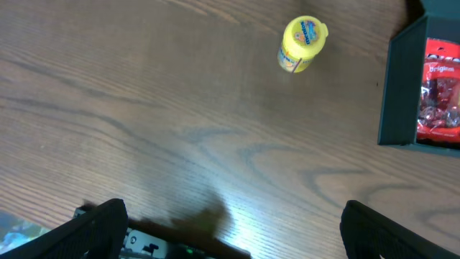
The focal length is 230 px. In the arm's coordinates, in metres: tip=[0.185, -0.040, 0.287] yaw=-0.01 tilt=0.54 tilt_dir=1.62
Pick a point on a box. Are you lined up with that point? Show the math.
Box: pixel (436, 25)
Spot straight below the gripper: (237, 164)
Offset right in the image ≈ 0.285 m
Offset up in the image ≈ 0.205 m
Image right, in the arm's axes = (cos(yaw), sin(yaw)) = (cos(-0.01), sin(-0.01)) = (1.000, -0.010)
Image up, in the arm's axes = (-sin(yaw), cos(yaw)) = (0.010, 1.000)
Move = offset right × image right + offset up × image up = 0.285 × (1.000, -0.010) + 0.205 × (0.010, 1.000) = (0.287, 0.202) m
New position = tip + move = (0.185, -0.040) + (0.287, 0.202) = (0.472, 0.162) m
Distance to move = √(0.287² + 0.202²) = 0.351 m
Lined up (within 0.02 m)? 0.351 ≥ 0.02, so no
